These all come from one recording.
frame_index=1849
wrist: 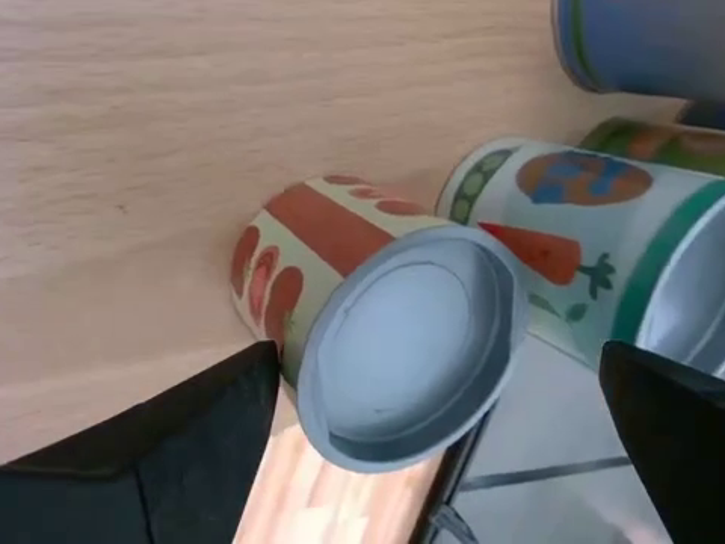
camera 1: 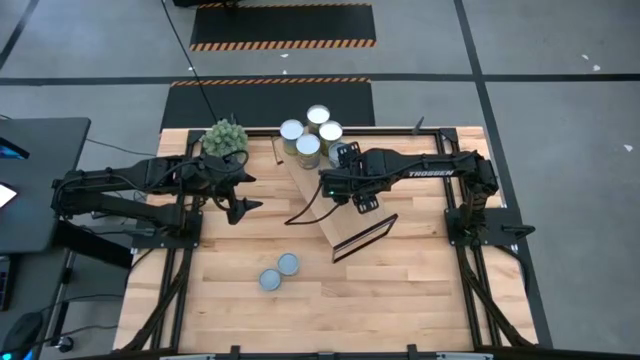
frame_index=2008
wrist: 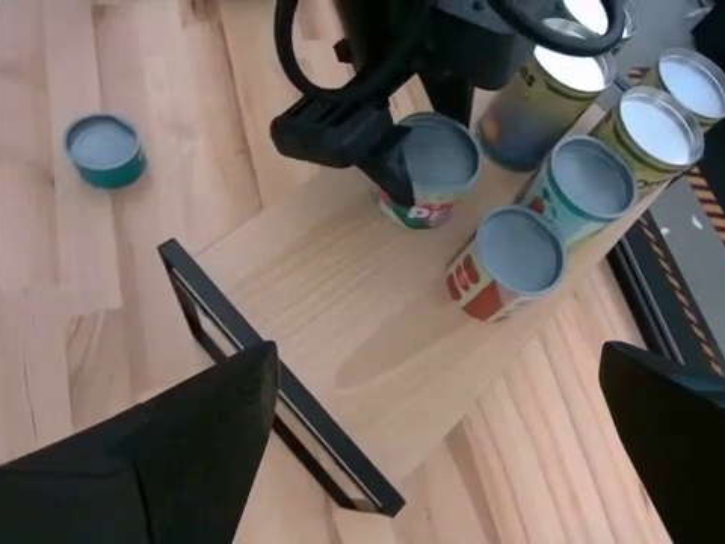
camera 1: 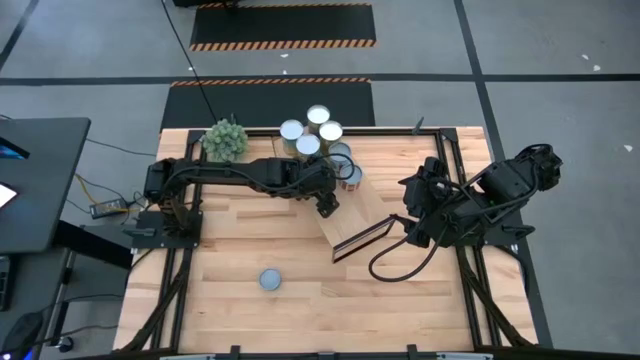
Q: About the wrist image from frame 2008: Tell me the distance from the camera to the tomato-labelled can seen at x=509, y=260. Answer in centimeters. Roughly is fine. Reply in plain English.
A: Roughly 31 cm.
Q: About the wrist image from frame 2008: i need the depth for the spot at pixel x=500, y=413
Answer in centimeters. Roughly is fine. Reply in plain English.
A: The camera is 48 cm from the spot at pixel x=500, y=413.
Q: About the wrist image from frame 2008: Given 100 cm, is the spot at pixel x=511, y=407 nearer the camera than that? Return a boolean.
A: true
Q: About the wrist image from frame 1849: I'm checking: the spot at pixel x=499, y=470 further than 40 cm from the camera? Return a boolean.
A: true
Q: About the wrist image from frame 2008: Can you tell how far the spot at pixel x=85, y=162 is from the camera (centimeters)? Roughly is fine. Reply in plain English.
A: Maybe 47 cm.
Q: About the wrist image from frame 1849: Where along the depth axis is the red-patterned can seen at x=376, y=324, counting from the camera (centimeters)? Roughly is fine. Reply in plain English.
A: It's about 12 cm away.
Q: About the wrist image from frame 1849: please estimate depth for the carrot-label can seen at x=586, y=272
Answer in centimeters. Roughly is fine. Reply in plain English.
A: The carrot-label can seen at x=586, y=272 sits about 12 cm away.
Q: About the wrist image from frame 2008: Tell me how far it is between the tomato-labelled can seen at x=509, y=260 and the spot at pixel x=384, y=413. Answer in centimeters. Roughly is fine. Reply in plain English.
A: Roughly 13 cm.
